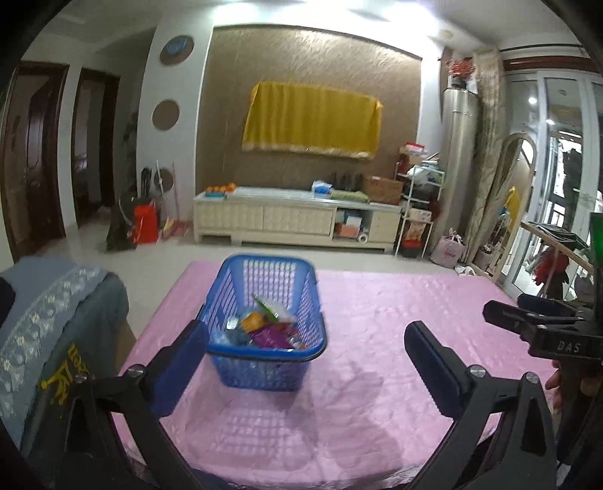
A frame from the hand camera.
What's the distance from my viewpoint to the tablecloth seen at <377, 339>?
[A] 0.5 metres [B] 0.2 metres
[A] 0.5 metres
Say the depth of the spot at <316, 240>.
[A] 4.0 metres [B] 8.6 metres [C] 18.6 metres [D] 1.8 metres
[D] 1.8 metres
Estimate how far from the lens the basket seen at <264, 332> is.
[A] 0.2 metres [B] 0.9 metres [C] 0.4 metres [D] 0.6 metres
[C] 0.4 metres
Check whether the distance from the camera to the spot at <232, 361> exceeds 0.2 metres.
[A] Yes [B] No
[A] Yes
